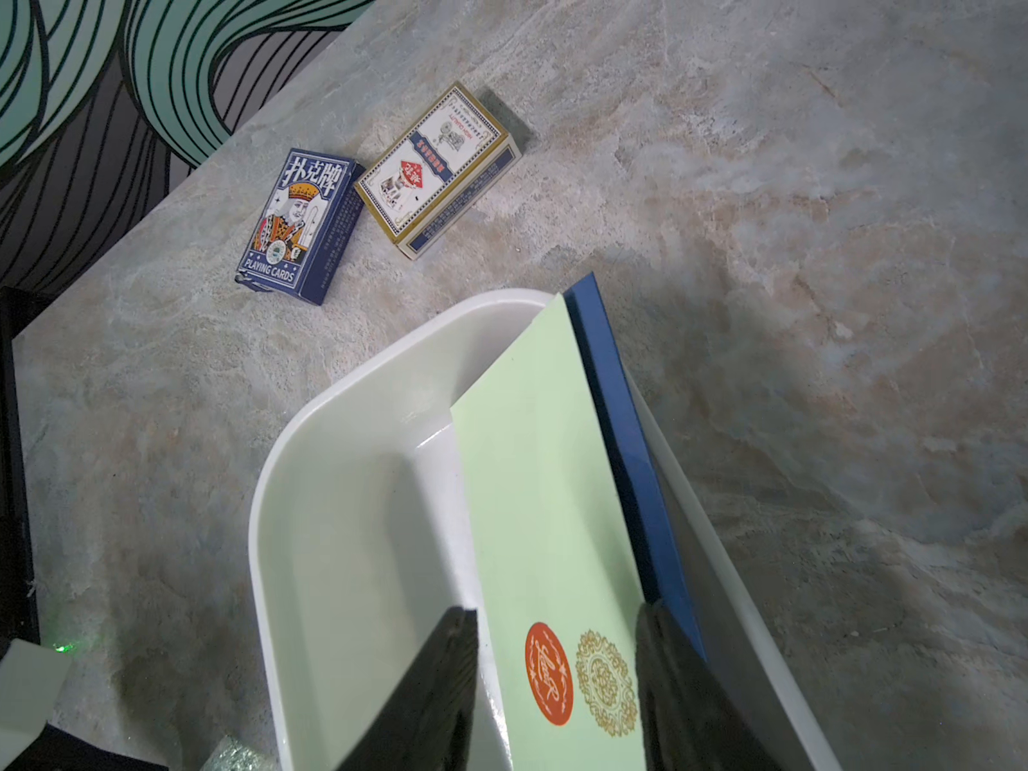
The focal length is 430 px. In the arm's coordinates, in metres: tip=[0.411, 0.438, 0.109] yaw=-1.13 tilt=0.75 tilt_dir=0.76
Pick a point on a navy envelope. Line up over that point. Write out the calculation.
Navy envelope: pixel (620, 426)
Going straight down, the gripper lands at: (580, 597)
Error right in the picture ≈ 0.015 m
Error up in the picture ≈ 0.043 m
Picture right, in the arm's axes = (cos(yaw), sin(yaw)) = (cos(-1.13), sin(-1.13)) = (0.427, -0.904)
Picture up, in the arm's axes = (-sin(yaw), cos(yaw)) = (0.904, 0.427)
Move = error right * picture right + error up * picture up = 0.015 * (0.427, -0.904) + 0.043 * (0.904, 0.427) = (0.045, 0.005) m
Target = tip + move = (0.411, 0.438) + (0.045, 0.005) = (0.456, 0.443) m
Distance to move = sqrt(0.045^2 + 0.005^2) = 0.045 m
Lined up before moving (within 0.02 m)? 0.045 >= 0.02, so no
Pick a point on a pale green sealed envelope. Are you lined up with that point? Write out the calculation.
Pale green sealed envelope: pixel (547, 520)
Going straight down, the gripper lands at: (580, 597)
Error right in the picture ≈ -0.013 m
Error up in the picture ≈ 0.018 m
Picture right, in the arm's axes = (cos(yaw), sin(yaw)) = (cos(-1.13), sin(-1.13)) = (0.427, -0.904)
Picture up, in the arm's axes = (-sin(yaw), cos(yaw)) = (0.904, 0.427)
Move = error right * picture right + error up * picture up = -0.013 * (0.427, -0.904) + 0.018 * (0.904, 0.427) = (0.011, 0.019) m
Target = tip + move = (0.411, 0.438) + (0.011, 0.019) = (0.422, 0.457) m
Distance to move = sqrt(0.011^2 + 0.019^2) = 0.022 m
Lined up (within 0.02 m)? 0.022 >= 0.02, so no
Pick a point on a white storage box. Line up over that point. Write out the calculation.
White storage box: pixel (345, 507)
Going straight down, the gripper lands at: (580, 597)
Error right in the picture ≈ -0.128 m
Error up in the picture ≈ 0.021 m
Picture right, in the arm's axes = (cos(yaw), sin(yaw)) = (cos(-1.13), sin(-1.13)) = (0.427, -0.904)
Picture up, in the arm's axes = (-sin(yaw), cos(yaw)) = (0.904, 0.427)
Move = error right * picture right + error up * picture up = -0.128 * (0.427, -0.904) + 0.021 * (0.904, 0.427) = (-0.036, 0.125) m
Target = tip + move = (0.411, 0.438) + (-0.036, 0.125) = (0.375, 0.563) m
Distance to move = sqrt((-0.036)^2 + 0.125^2) = 0.130 m
Lined up before moving (within 0.02 m)? 0.130 >= 0.02, so no
